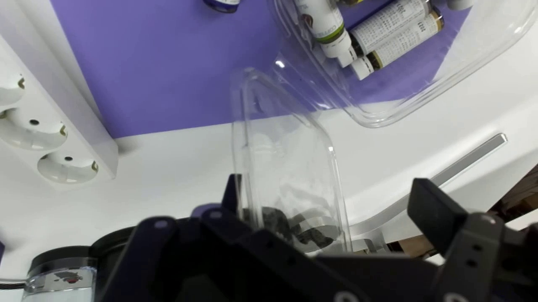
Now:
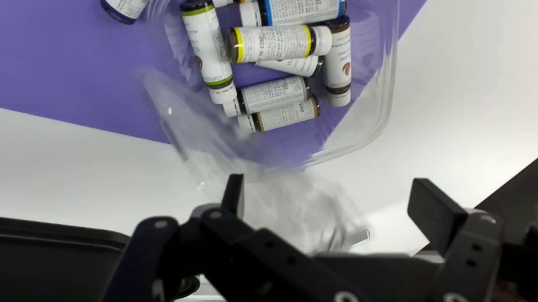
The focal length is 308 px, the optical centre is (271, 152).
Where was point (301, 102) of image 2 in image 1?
[420, 21]
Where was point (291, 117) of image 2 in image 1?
[411, 41]
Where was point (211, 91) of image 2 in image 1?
[324, 46]
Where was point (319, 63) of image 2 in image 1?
out of view
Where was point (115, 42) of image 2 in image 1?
[219, 34]
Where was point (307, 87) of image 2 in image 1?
[427, 0]
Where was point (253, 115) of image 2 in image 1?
[368, 55]
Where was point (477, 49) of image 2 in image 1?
out of view
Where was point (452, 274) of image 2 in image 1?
on the gripper
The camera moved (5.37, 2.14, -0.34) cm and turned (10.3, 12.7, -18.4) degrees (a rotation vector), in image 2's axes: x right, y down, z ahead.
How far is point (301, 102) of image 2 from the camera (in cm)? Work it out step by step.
Match in image 1: (420, 21)
Lens distortion: small
With the camera's turn undone = (420, 21) rotated by (-10.3, -12.7, 18.4) degrees = (360, 126)
Disparity in x = 360 - 301 = 59 px
Pixels from centre = 360 - 271 = 89 px
Depth = (focal length · move right - pixels from centre · move ahead) / disparity = (308 · 5.37 - 89 · (-0.34)) / 59 = (1653.96 - (-30.26)) / 59 = 1684.22 / 59 = 28.5 cm
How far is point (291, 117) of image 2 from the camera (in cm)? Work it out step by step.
Match in image 1: (411, 41)
Lens distortion: small
With the camera's turn undone = (411, 41) rotated by (-10.3, -12.7, 18.4) degrees = (349, 139)
Disparity in x = 349 - 291 = 58 px
Pixels from centre = 349 - 271 = 78 px
Depth = (focal length · move right - pixels from centre · move ahead) / disparity = (308 · 5.37 - 78 · (-0.34)) / 58 = (1653.96 - (-26.52)) / 58 = 1680.48 / 58 = 29.0 cm
